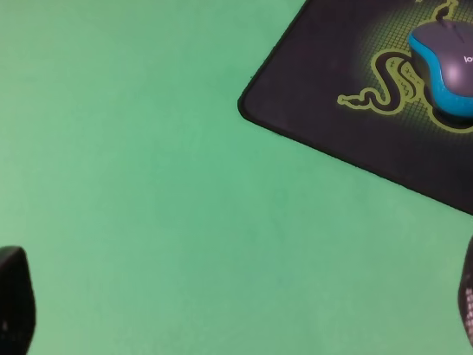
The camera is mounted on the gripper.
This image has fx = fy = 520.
With respect to the gripper tips, the lateral displacement of the mouse is 6.7 inches right.
In the pointing direction, the distance still to close between the jaws and the mouse is 11.3 inches.
